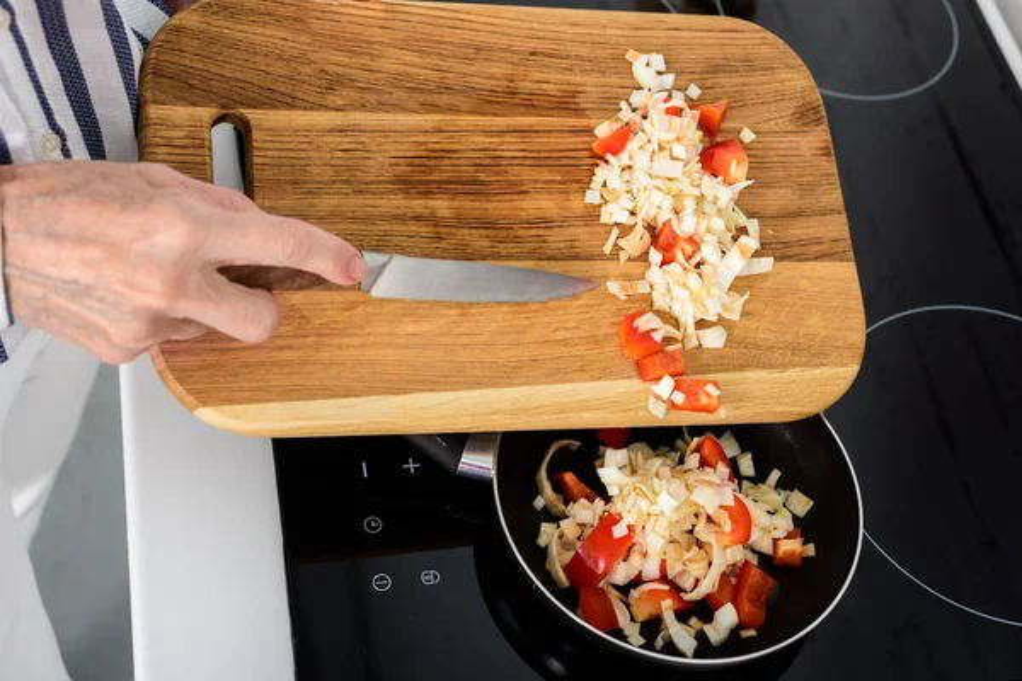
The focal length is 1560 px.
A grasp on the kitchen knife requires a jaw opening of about 2.3 cm.
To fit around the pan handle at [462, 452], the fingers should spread 2.4 cm.
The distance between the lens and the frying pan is 93.4 cm.
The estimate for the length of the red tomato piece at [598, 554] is 4.4 cm.
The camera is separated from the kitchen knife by 87.8 cm.
